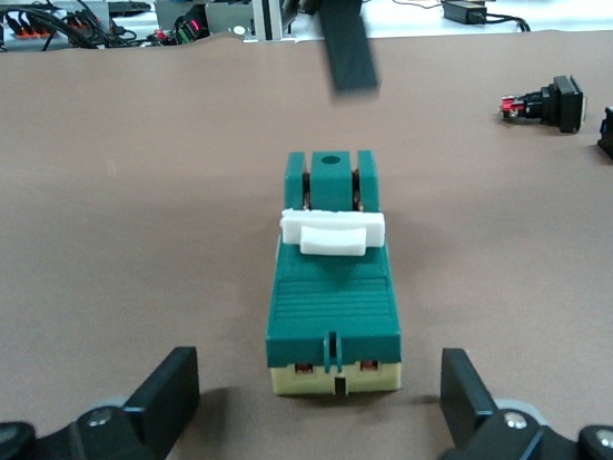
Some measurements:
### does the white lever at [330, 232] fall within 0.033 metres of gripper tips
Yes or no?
no

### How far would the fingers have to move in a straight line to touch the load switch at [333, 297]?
3.8 centimetres

